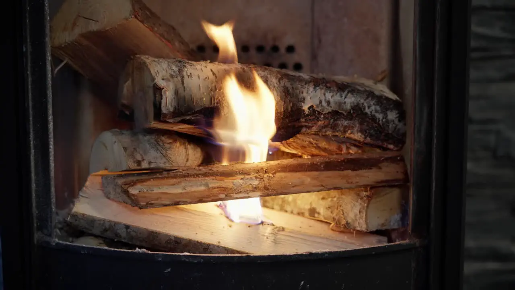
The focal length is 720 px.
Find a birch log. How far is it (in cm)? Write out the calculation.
Pixel: (207, 229)
Edge pixels: (71, 214), (384, 242)
Size in the image = sqrt((384 - 71)**2 + (242 - 214)**2) = 314 px
Real size ~ 30.2 cm
Distance = focal length * real size / size in the image = 720 * 30.2 / 314 = 69.2 cm
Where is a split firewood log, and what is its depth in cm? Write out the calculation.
Pixel: (254, 180)
Edge pixels: (104, 192), (404, 168)
Size in the image = sqrt((404 - 104)**2 + (192 - 168)**2) = 301 px
Real size ~ 27.8 cm
Distance = focal length * real size / size in the image = 720 * 27.8 / 301 = 66.5 cm
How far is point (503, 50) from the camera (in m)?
0.716
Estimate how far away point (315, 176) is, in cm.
67.5
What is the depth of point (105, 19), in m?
0.692
